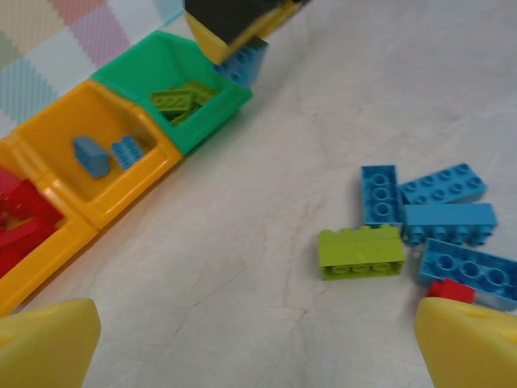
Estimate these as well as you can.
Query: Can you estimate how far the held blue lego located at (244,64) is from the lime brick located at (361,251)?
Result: Around 16.7 centimeters.
